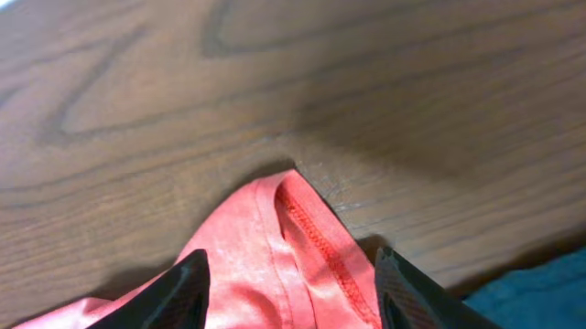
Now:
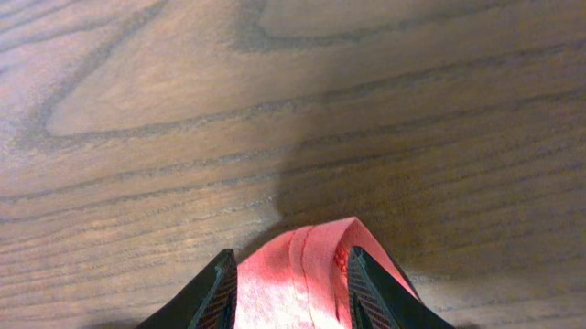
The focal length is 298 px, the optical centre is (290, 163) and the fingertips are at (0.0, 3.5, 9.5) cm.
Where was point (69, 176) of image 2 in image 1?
[81, 164]
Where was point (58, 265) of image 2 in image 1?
[79, 233]
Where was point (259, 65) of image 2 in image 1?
[220, 68]
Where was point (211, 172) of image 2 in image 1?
[191, 149]
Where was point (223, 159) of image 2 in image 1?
[199, 139]
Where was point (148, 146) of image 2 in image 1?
[142, 135]
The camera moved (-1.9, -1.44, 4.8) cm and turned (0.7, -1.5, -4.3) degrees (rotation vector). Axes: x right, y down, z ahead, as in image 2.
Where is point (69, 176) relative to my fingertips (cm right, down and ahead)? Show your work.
In image 1: (81, 164)
Lens distortion: small
With the camera's turn undone = (81, 164) rotated by (-0.7, 1.5, 4.3) degrees = (93, 152)
Disparity in x = 93 − 69 = 24 px
Pixels from centre = 93 − 290 = -197 px
Depth = (focal length × move right − pixels from centre × move ahead) / disparity = (298 × (-1.9) − (-197) × 4.8) / 24 = (-566.2 − (-945.6)) / 24 = 379.4 / 24 = 15.8 cm
Right of the camera ≈ -11.9 cm
Down from the camera ≈ 0.7 cm
Offset = (right, down, depth) − fingertips = (-11.9, 0.7, 15.8) − (0.0, 3.5, 9.5) = (-11.9, -2.8, 6.3) cm
Between the fingers? no
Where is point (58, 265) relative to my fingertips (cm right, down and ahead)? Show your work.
In image 1: (79, 233)
Lens distortion: small
With the camera's turn undone = (79, 233) rotated by (-0.7, 1.5, 4.3) degrees = (85, 220)
Disparity in y = 220 − 265 = -45 px
Pixels from centre = 220 − 163 = 57 px
Depth = (focal length × move down − pixels from centre × move ahead) / disparity = (298 × (-1.44) − 57 × 4.8) / (-45) = (-429.12 − 273.6) / (-45) = -702.72 / (-45) = 15.6 cm
Right of the camera ≈ -12.3 cm
Down from the camera ≈ 5.4 cm
Offset = (right, down, depth) − fingertips = (-12.3, 5.4, 15.6) − (0.0, 3.5, 9.5) = (-12.3, 1.9, 6.1) cm
Between the fingers? no
